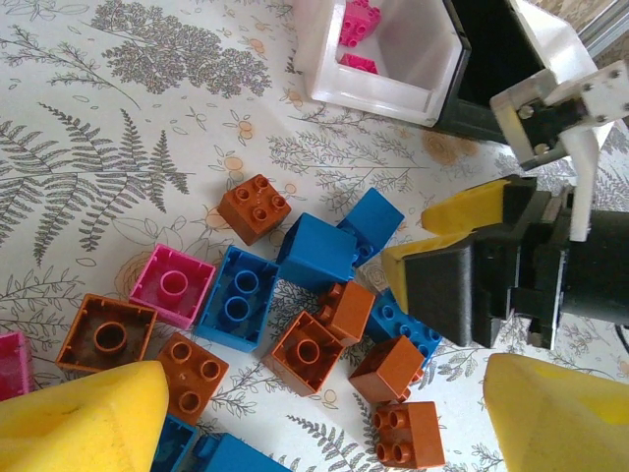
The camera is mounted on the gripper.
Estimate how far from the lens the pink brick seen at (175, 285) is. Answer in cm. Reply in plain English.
Relative to the camera, the pink brick seen at (175, 285) sits at a depth of 19.6 cm.

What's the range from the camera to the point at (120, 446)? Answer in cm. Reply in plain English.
In camera coordinates, the point at (120, 446) has a depth of 7.4 cm.

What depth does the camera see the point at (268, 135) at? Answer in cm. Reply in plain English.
The point at (268, 135) sits 28.9 cm from the camera.

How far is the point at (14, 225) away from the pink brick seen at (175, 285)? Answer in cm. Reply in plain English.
A straight line from the point at (14, 225) to the pink brick seen at (175, 285) would be 8.6 cm long.

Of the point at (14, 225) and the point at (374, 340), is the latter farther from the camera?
Yes

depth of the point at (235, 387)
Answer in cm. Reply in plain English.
The point at (235, 387) lies at roughly 20.1 cm from the camera.

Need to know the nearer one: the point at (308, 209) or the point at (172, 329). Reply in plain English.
In the depth comparison of the point at (308, 209) and the point at (172, 329), the closer one is the point at (172, 329).

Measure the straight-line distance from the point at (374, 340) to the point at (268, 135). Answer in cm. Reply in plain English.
The Euclidean distance from the point at (374, 340) to the point at (268, 135) measures 16.7 cm.

